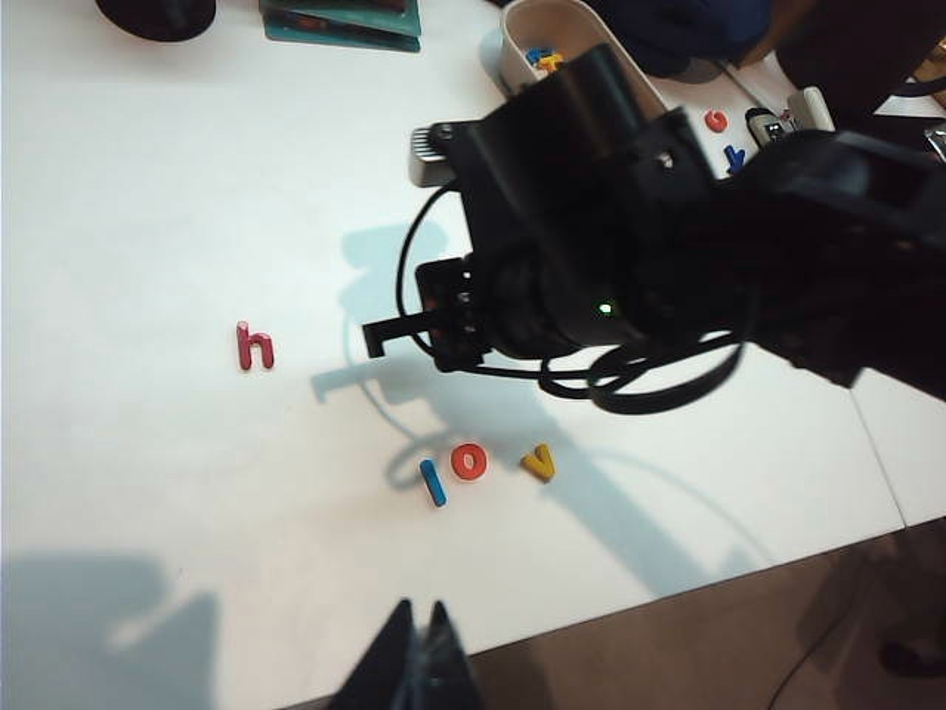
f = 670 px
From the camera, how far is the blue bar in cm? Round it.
44 cm
